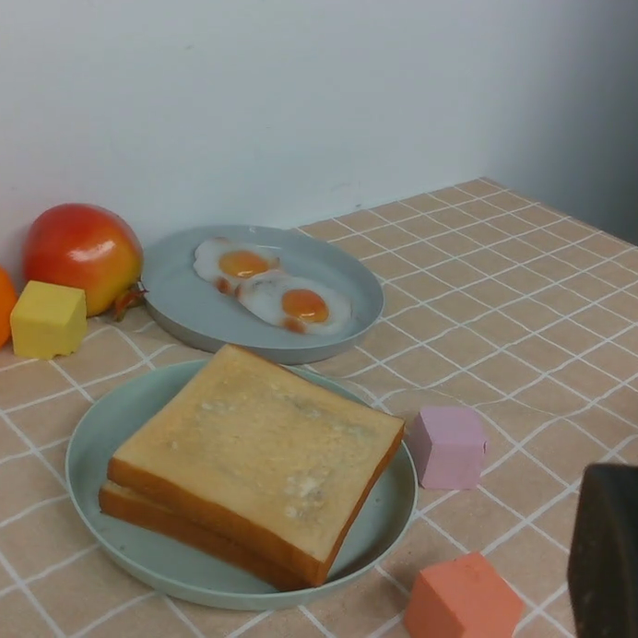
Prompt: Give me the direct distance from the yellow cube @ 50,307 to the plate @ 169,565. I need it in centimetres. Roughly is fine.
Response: 19 centimeters

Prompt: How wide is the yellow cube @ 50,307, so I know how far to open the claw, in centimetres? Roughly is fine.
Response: 4 centimeters

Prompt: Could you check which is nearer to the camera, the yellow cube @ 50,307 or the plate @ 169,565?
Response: the plate

